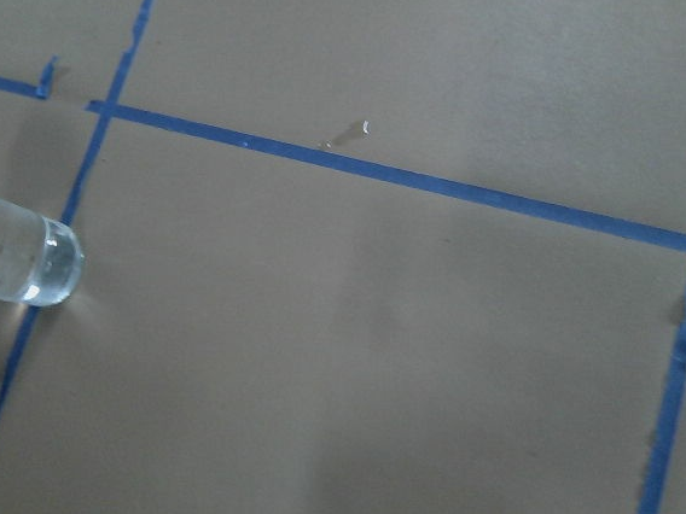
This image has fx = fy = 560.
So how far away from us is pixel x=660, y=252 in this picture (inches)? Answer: around 12 inches
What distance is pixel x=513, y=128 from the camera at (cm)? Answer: around 35 centimeters
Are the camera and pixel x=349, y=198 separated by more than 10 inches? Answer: yes
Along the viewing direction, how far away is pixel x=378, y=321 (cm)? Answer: around 34 centimeters
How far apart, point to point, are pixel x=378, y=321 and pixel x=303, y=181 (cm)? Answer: around 11 centimeters
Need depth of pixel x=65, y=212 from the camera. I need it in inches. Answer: around 16 inches
